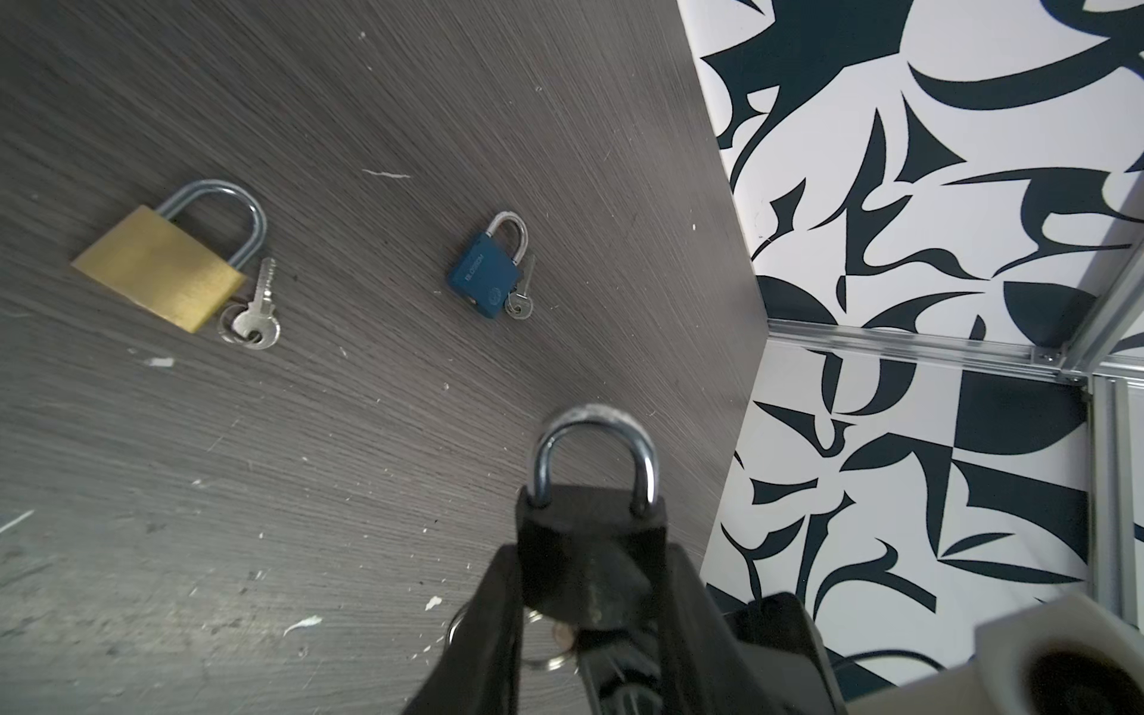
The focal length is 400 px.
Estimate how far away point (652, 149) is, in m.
0.388
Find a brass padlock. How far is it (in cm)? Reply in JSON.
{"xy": [149, 261], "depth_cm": 13.7}
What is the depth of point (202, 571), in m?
0.166
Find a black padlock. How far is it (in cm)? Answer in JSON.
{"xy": [590, 532], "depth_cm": 8.0}
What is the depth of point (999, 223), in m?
0.488
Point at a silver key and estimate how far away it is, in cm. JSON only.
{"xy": [518, 306], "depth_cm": 27.4}
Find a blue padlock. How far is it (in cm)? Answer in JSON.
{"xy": [486, 274], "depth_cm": 24.0}
